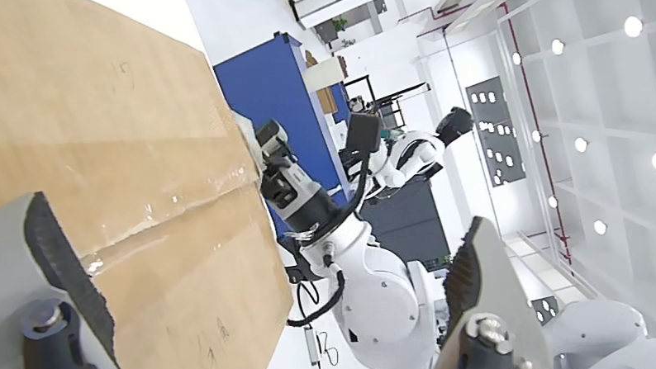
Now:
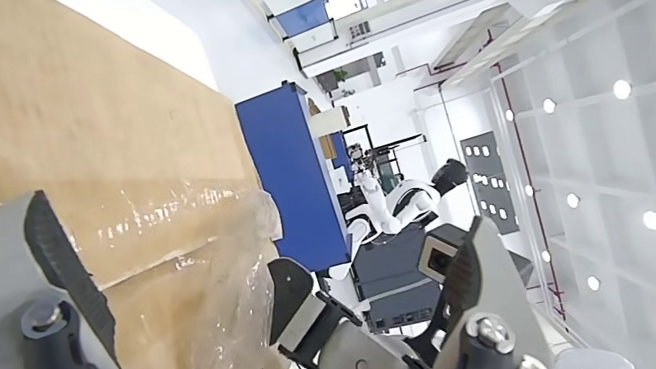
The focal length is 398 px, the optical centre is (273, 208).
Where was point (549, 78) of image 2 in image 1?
[558, 17]
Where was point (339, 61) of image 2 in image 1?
[338, 9]
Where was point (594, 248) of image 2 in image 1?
[601, 193]
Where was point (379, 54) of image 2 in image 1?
out of view
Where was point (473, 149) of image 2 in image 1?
[479, 95]
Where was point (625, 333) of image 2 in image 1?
[630, 275]
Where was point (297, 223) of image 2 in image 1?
hidden
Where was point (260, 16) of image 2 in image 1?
out of view
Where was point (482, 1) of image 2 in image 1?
out of view
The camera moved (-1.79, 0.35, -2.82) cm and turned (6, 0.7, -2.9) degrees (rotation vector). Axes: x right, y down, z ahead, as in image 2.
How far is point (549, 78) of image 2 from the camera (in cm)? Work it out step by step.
Match in image 1: (558, 17)
Lens distortion: too large to triangulate
Depth by eye: about 615.9 cm
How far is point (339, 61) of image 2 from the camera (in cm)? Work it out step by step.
Match in image 1: (338, 9)
Lens distortion: small
Corrected for the turn = (338, 9) rotated by (-6, -0.7, 2.9) degrees = (339, 62)
Shift in y = 62 - 61 = 1 px, too small to triangulate
Depth by eye: about 669.2 cm
